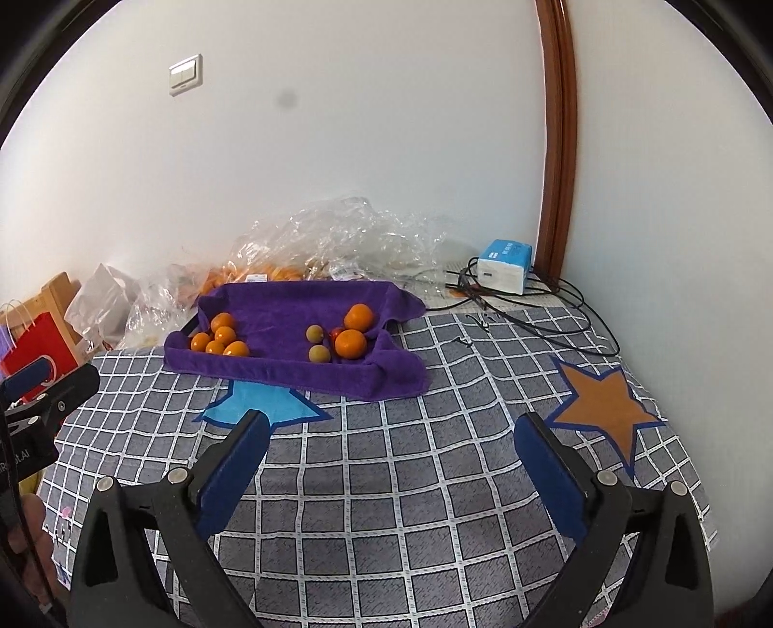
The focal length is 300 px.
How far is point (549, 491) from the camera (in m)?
0.075
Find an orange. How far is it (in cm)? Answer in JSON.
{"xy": [350, 343], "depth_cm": 37.1}
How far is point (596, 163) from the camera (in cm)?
41.9
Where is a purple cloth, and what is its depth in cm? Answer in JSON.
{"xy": [272, 312], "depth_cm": 48.2}
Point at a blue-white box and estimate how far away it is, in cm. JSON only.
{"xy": [506, 262], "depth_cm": 49.9}
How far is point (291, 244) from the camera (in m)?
0.562
